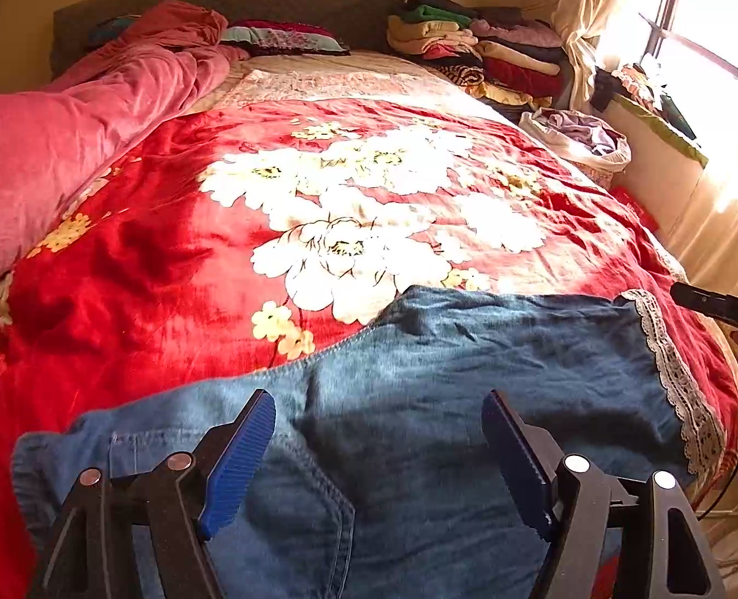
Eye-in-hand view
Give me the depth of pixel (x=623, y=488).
58 millimetres
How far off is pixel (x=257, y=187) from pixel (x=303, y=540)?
297 millimetres
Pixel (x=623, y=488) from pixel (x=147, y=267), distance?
312 millimetres
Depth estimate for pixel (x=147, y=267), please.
233 millimetres
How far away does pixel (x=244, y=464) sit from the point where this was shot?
83 millimetres
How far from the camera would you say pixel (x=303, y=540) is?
130 millimetres
